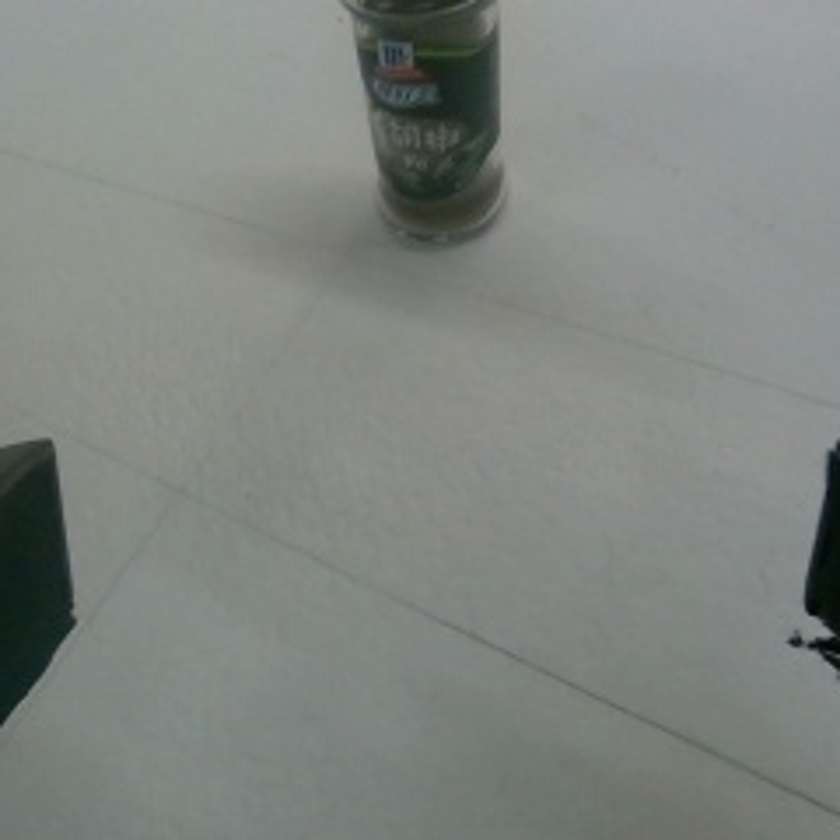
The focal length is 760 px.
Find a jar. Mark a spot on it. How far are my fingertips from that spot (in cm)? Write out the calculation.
Where the fingertips would meet: pixel (425, 478), depth ≈ 11.2 cm
Jar: pixel (432, 120), depth ≈ 20.0 cm
Forward = object depth − fingertip depth = 20.0 − 11.2 = 8.8 cm
Right of the fingertips ≈ 0.9 cm
Down from the fingertips ≈ -8.8 cm
Total distance = √(forward² + right² + down²) = √(8.8² + 0.9² + (-8.8)²) = 12.5 cm
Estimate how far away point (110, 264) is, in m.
0.26
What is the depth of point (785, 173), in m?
0.23
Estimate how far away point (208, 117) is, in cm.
29.3
